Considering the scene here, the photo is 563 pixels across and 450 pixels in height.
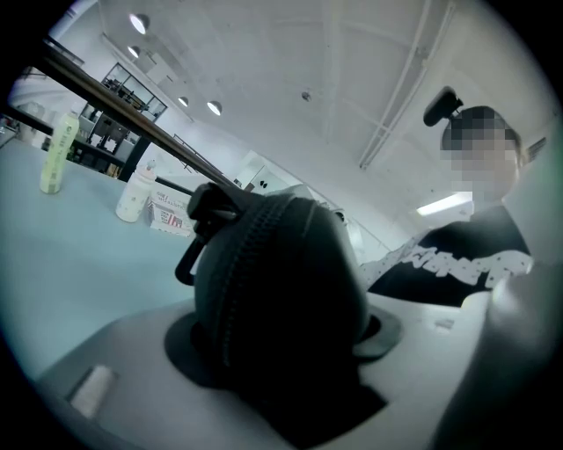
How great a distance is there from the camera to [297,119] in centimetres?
322.8

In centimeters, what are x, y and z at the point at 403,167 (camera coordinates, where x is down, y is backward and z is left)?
(-122.6, -215.6, -252.5)

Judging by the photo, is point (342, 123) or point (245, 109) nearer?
point (342, 123)

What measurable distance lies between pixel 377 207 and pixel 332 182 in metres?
1.351

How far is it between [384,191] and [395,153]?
1.140 m

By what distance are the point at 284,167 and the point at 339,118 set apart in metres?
1.904

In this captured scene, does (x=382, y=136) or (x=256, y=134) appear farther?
(x=256, y=134)

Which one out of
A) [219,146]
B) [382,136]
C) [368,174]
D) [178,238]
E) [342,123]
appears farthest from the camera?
[219,146]

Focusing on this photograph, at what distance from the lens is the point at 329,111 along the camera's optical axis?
235.0 cm

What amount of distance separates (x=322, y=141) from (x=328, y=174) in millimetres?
1023

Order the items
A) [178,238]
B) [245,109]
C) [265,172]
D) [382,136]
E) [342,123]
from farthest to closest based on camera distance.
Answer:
[265,172]
[245,109]
[342,123]
[382,136]
[178,238]

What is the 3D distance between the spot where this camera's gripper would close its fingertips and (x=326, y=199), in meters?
3.435

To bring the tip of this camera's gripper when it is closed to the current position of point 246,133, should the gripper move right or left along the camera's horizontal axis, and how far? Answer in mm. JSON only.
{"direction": "left", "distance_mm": 1318}

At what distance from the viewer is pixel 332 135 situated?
3.026 m

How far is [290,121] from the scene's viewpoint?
11.211 ft

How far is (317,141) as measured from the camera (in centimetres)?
336.6

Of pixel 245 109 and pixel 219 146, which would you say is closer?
pixel 245 109

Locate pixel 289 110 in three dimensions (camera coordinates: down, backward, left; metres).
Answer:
(-3.169, -2.996, -0.112)

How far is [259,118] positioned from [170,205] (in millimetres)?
4731

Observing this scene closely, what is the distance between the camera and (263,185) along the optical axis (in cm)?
569.2

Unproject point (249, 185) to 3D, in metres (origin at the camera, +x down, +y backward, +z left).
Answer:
(-1.159, -3.816, 1.095)

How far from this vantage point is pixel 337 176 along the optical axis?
3257mm

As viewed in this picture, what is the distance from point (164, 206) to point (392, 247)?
4156 mm

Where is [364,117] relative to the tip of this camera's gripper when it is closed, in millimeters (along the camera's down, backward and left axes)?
(-2177, -1848, -1551)

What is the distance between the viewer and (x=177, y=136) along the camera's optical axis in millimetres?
4623

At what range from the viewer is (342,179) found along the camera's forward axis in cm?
322.5
